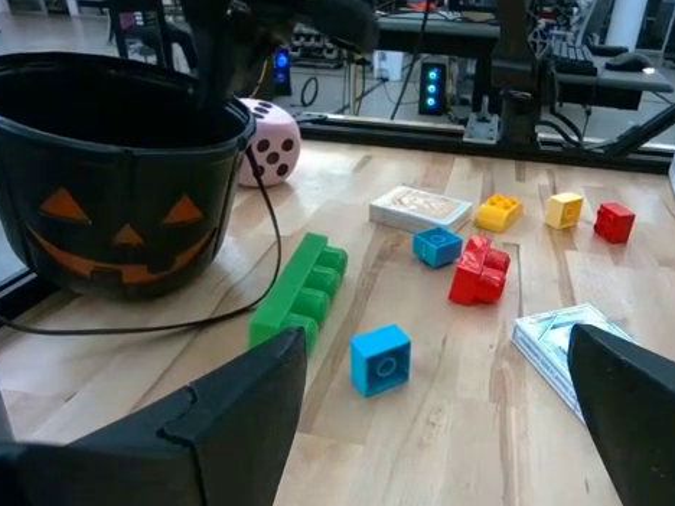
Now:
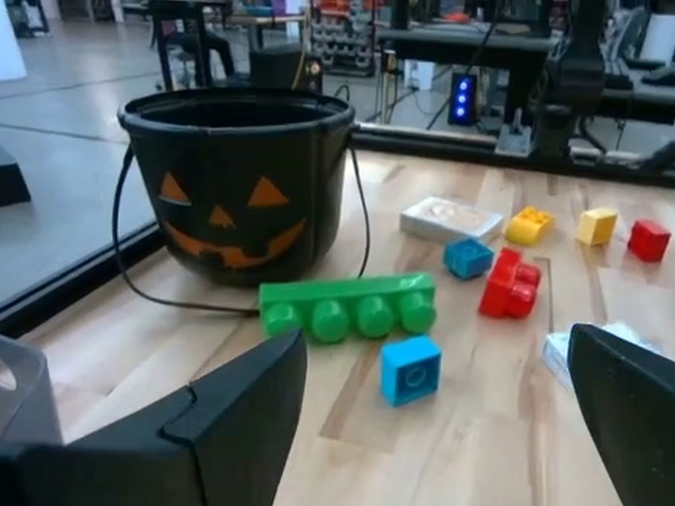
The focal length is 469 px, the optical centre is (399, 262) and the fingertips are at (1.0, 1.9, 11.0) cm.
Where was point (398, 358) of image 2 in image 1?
[368, 349]
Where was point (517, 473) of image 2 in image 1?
[489, 458]
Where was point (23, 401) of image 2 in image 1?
out of view
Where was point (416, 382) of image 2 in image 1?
[386, 372]
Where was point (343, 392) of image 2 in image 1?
[314, 385]
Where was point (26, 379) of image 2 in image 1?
out of view
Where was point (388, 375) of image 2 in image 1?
[358, 366]
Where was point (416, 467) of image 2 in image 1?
[389, 458]
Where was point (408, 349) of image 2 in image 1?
[378, 339]
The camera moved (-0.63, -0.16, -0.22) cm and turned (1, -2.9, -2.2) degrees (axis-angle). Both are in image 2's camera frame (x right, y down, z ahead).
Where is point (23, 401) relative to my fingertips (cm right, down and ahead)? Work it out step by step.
Match in image 1: out of view, so can't triangulate
Depth ~ 18.2 cm
Right of the camera ~ -14.8 cm
Down from the camera ~ 5.5 cm
From the fingertips = (right, down, depth) - fingertips = (-14.8, 5.5, 18.2) - (1.0, 1.9, 11.0) = (-15.8, 3.6, 7.2) cm
Between the fingers? no
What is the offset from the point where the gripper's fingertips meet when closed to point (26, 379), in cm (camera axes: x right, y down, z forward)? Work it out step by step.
Match in image 1: out of view, so can't triangulate
Depth ~ 21.2 cm
Right of the camera ~ -17.1 cm
Down from the camera ~ 5.4 cm
From the fingertips = (right, down, depth) - fingertips = (-17.1, 5.4, 21.2) - (1.0, 1.9, 11.0) = (-18.1, 3.5, 10.2) cm
Between the fingers? no
